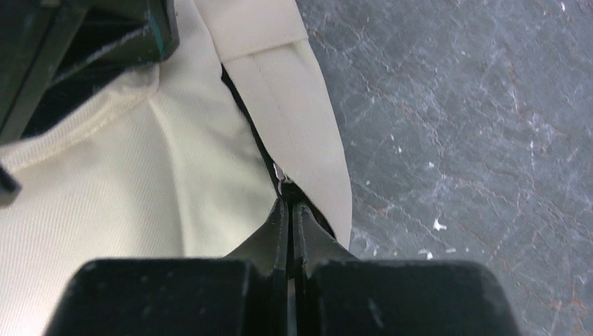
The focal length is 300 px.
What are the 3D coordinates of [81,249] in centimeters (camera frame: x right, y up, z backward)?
(-9.6, -3.6, -13.4)

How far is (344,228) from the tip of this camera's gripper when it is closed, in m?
0.040

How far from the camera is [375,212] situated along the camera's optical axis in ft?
0.725

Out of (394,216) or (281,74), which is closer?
(281,74)

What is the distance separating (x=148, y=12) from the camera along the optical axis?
98 mm

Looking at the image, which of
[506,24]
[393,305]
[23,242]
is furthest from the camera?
[506,24]

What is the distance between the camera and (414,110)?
0.705 ft

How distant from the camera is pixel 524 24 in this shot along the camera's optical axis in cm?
21.3

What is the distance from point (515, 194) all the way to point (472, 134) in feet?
0.190

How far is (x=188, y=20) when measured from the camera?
13.9cm

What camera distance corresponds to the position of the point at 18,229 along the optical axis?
12.7 centimetres

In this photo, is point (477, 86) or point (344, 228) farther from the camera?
point (477, 86)

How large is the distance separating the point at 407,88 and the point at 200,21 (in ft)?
0.470

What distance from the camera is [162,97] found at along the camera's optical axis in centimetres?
13.1

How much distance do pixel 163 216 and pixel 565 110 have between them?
0.924 ft

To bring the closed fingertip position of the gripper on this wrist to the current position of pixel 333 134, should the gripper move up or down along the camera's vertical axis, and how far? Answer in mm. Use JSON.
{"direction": "up", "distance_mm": 35}

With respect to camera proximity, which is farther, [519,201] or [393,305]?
[519,201]

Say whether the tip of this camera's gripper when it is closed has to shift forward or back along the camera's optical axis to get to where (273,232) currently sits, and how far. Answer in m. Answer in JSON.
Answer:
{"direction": "back", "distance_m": 0.052}

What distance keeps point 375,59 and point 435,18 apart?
0.165ft

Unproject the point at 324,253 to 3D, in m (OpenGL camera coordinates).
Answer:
(0.008, -0.022, -0.081)

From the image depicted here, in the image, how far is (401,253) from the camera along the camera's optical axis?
0.741ft

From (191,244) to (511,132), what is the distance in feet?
0.762

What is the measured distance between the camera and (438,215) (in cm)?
22.5

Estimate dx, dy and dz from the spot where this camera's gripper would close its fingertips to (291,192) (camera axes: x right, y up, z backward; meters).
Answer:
(0.000, 0.005, -0.001)

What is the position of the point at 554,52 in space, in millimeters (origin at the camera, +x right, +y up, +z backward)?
(188, 84, -217)

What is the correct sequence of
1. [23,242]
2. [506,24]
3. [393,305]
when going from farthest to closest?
[506,24] → [23,242] → [393,305]

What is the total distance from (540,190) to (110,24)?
0.285m
